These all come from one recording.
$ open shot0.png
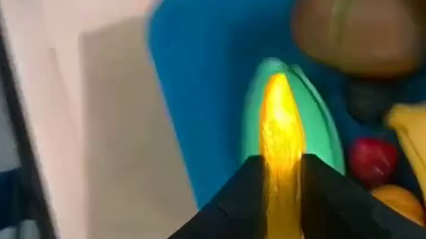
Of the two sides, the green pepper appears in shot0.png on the right.
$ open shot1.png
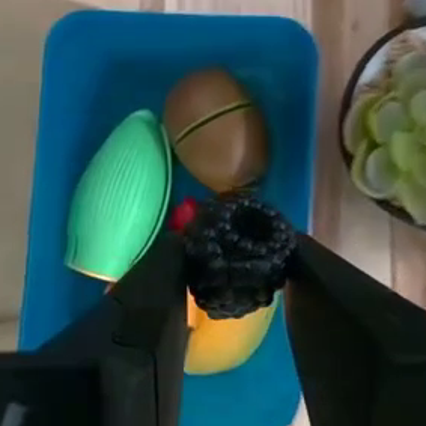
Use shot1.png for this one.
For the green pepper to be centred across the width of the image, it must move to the right.
